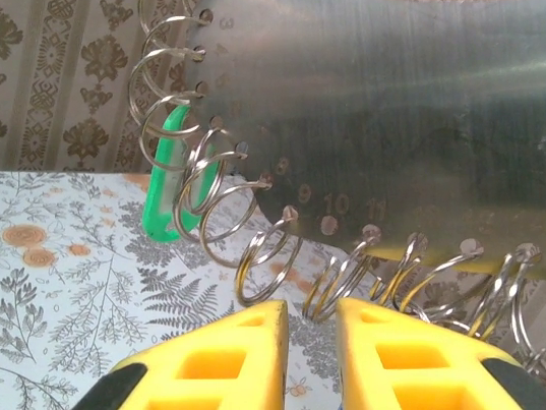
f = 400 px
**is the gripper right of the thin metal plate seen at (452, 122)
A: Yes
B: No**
B

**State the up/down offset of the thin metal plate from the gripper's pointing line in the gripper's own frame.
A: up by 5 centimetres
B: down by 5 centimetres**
A

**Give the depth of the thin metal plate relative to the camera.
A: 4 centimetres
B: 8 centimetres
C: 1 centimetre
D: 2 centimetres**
B

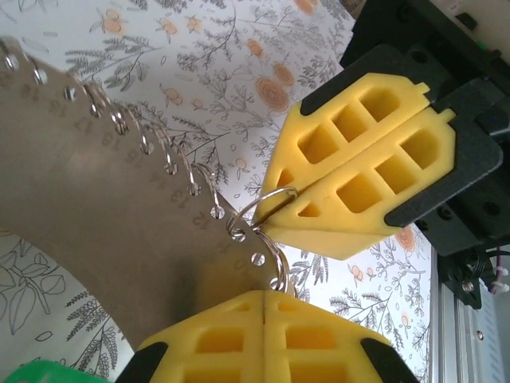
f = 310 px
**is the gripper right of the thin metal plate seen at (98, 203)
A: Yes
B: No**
A

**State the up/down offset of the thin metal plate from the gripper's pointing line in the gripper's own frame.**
up by 2 centimetres

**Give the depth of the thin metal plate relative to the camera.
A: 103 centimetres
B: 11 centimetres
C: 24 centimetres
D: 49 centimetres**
B

